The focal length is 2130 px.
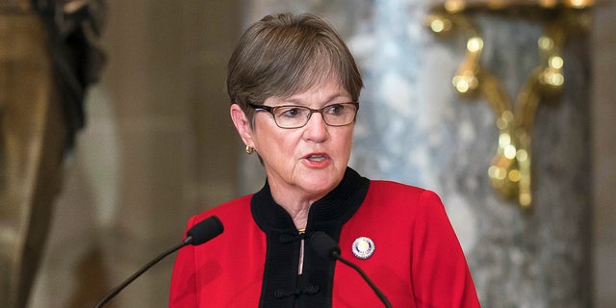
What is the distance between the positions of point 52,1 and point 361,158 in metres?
1.56

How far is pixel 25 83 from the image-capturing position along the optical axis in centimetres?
845

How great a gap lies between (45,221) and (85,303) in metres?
0.41

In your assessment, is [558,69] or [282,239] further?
[558,69]

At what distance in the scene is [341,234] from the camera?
18.0ft

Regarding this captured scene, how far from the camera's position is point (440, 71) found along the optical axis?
9070 millimetres

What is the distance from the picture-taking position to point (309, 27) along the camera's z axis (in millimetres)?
5375

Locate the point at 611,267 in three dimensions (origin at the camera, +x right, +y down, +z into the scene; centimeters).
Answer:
(125, 46, 877)

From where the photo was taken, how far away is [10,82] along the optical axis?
8.39 metres

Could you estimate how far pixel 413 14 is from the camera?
29.9ft

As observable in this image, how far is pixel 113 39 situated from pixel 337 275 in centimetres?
389

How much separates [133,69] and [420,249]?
163 inches

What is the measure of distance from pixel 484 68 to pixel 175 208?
1.54 metres

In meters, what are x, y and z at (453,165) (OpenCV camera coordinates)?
(0.62, 0.05, 9.08)

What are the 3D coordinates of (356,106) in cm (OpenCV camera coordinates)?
(12, -12, 532)

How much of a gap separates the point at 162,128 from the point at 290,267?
4.05 m

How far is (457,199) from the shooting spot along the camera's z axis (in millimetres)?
9055

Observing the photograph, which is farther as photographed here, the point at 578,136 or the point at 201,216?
the point at 578,136

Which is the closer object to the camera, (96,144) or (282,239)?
(282,239)

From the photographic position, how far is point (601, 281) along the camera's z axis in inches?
349

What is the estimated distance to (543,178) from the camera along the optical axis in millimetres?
9336
